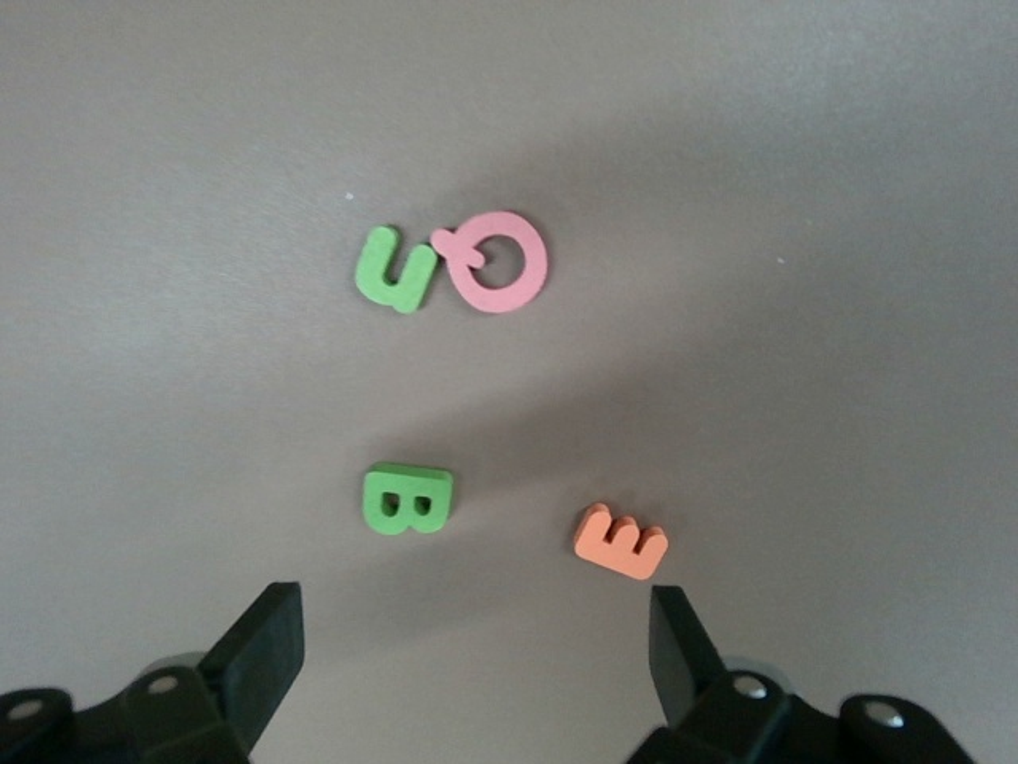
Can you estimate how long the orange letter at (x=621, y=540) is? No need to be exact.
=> ~3 centimeters
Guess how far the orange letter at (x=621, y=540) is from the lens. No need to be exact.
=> ~23 centimeters
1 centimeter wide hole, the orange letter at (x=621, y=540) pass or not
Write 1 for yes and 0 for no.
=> 0
